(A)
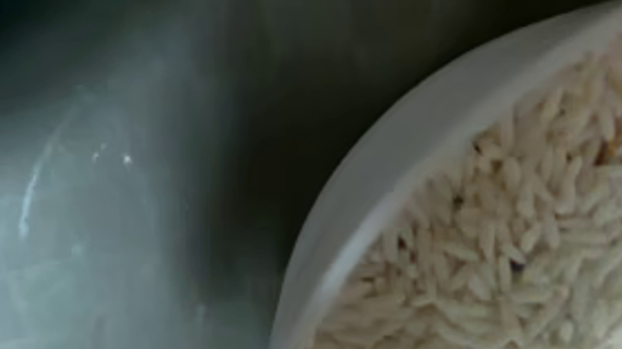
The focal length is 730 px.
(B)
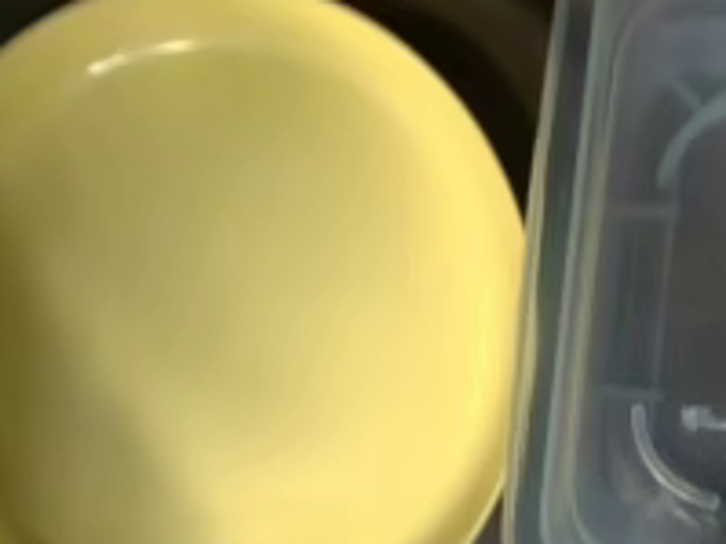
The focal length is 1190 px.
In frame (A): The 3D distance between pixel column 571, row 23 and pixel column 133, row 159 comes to sixty-nine millimetres.
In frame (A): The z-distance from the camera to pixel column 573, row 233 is one hundred thirteen millimetres.
